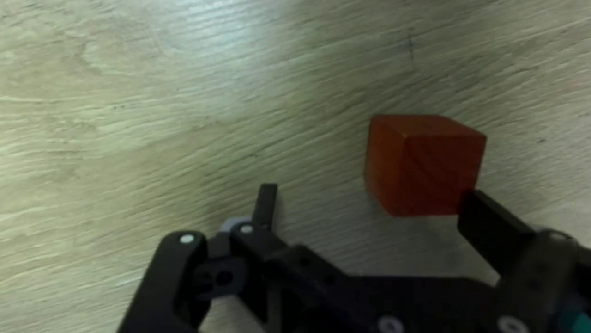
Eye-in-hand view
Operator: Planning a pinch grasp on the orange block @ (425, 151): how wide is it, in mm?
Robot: About 53 mm, judging by the image.
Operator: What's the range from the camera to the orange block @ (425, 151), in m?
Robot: 0.144 m, roughly.
